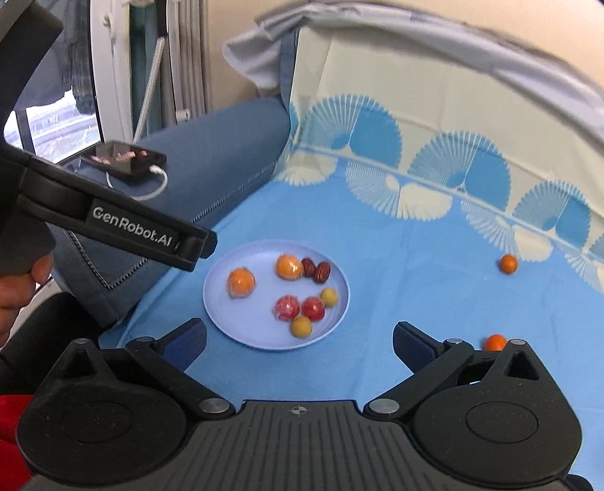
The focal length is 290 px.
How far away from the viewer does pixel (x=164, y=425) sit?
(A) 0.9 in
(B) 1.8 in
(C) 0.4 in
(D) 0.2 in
B
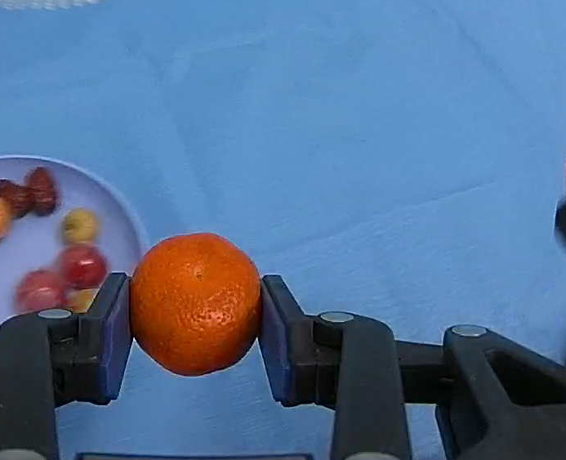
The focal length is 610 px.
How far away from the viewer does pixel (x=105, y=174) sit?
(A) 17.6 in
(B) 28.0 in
A
